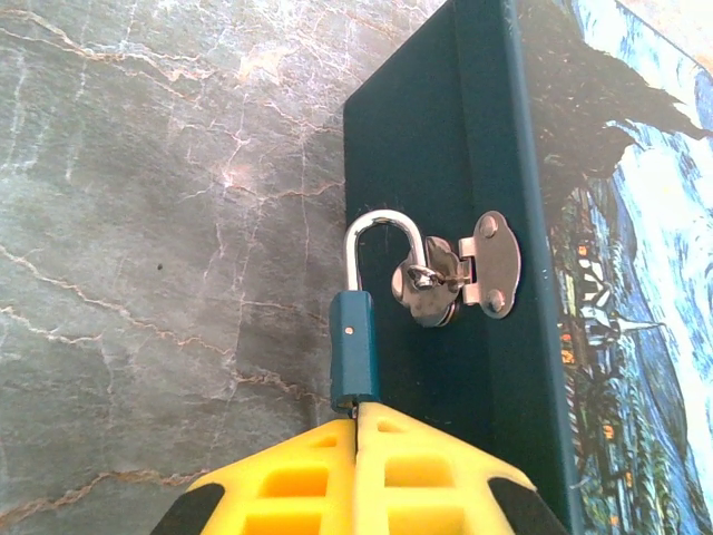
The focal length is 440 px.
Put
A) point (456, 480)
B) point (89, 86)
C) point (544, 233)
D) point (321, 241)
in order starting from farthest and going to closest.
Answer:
point (321, 241) → point (89, 86) → point (544, 233) → point (456, 480)

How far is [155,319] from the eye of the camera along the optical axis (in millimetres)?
114

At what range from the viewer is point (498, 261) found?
0.292 ft

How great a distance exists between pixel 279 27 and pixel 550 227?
12.3 centimetres

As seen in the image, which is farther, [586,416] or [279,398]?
[279,398]

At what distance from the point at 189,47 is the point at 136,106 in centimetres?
2.9

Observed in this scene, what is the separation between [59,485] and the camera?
0.316 feet

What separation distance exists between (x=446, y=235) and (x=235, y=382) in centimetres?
7.0

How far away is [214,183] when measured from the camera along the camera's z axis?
5.14 inches

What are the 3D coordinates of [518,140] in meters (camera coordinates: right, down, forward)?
(0.034, -0.026, 0.090)

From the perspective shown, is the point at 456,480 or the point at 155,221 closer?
the point at 456,480

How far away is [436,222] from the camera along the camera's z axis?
0.110 meters

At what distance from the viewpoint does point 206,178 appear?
0.425ft

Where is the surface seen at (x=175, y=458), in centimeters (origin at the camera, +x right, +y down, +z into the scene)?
(-4.4, 4.8, 11.0)

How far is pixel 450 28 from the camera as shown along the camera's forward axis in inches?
4.45

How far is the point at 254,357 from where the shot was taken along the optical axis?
0.126m

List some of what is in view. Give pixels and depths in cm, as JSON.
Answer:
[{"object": "metal hasp", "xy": [468, 273], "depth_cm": 9.5}, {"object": "small teal padlock", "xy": [354, 348], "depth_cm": 9.2}]

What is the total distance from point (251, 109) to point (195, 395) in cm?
9.0
